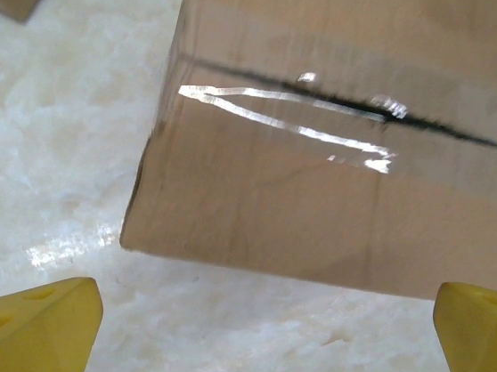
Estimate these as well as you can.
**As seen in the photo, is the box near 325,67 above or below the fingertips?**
Above

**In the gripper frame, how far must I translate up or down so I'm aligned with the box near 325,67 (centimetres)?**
Up: 4.8 centimeters

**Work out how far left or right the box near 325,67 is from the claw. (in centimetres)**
Right: 2.2 centimeters

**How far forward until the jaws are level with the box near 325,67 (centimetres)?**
7.0 centimeters

